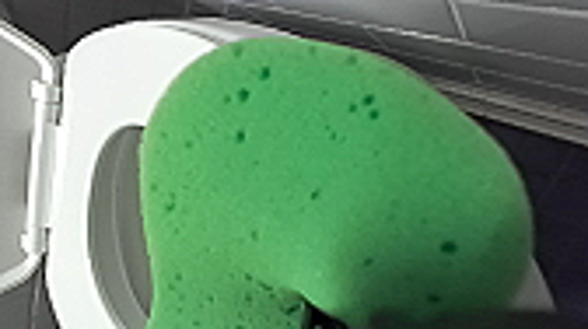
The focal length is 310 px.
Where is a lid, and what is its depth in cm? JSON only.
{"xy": [29, 96], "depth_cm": 32.8}
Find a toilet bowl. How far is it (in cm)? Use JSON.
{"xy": [75, 113], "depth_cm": 31.8}
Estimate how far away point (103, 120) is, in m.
0.29
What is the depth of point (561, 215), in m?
0.43
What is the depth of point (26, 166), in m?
0.35
